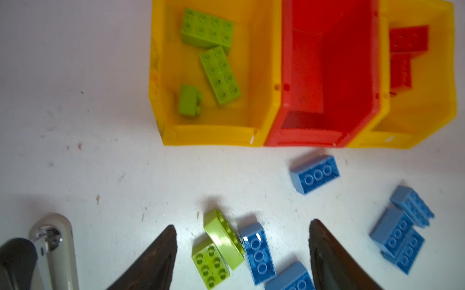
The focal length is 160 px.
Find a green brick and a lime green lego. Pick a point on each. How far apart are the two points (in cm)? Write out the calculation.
Green brick: pixel (217, 68), depth ≈ 20.8 cm
Lime green lego: pixel (207, 31), depth ≈ 20.8 cm
Offset in the image plane ≈ 4.6 cm
Depth offset = 20.8 - 20.8 = 0.0 cm
Distance = sqrt(offset in the image plane^2 + depth offset^2) = sqrt(4.6^2 + 0.0^2) = 4.6 cm
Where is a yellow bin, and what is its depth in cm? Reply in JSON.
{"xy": [414, 113], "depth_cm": 24.2}
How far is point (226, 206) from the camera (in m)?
0.23
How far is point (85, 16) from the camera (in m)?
0.20
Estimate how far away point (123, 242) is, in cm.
20.4
